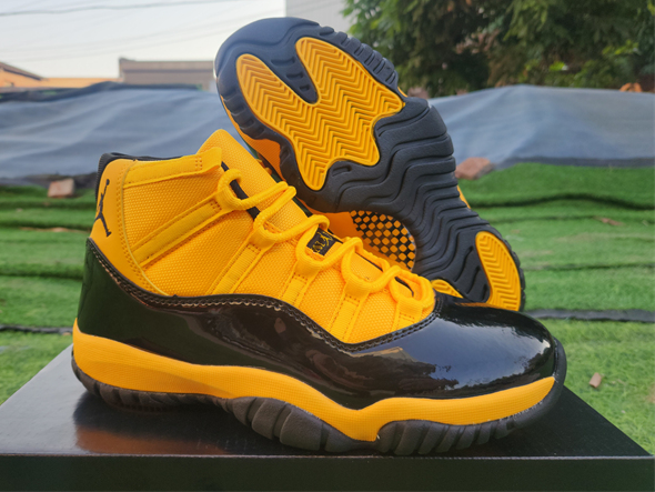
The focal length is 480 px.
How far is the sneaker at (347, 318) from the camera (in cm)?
28.5
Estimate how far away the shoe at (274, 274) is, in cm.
28.5
